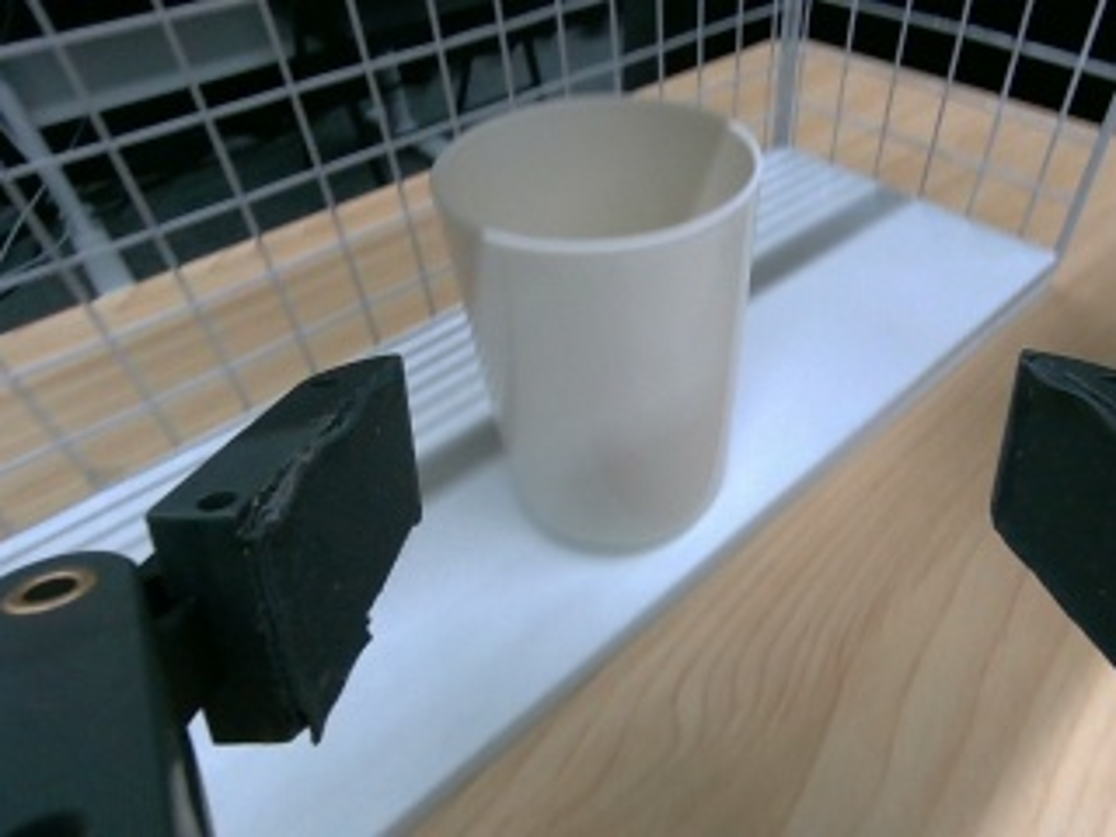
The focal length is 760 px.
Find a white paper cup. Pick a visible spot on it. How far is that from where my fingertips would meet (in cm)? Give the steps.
Where the fingertips would meet: at (723, 432), depth ≈ 11.2 cm
White paper cup: at (598, 190), depth ≈ 20.1 cm
Forward = object depth − fingertip depth = 20.1 − 11.2 = 8.9 cm
Right of the fingertips ≈ -2.5 cm
Down from the fingertips ≈ -6.3 cm
Straight-line distance = √(forward² + right² + down²) = √(8.9² + (-2.5)² + (-6.3)²) = 11.2 cm
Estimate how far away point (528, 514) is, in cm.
22.8
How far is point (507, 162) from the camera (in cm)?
18.7
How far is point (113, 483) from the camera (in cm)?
23.8
